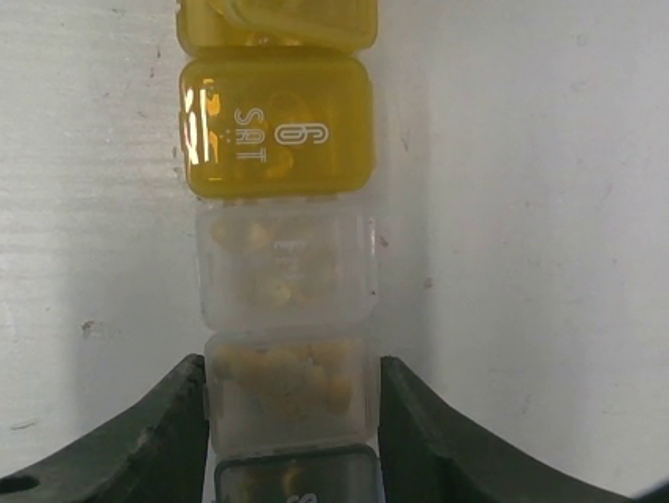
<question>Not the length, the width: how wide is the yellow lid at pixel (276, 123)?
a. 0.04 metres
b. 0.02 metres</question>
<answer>a</answer>
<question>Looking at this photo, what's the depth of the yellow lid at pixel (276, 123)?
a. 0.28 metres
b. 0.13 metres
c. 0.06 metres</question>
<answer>b</answer>
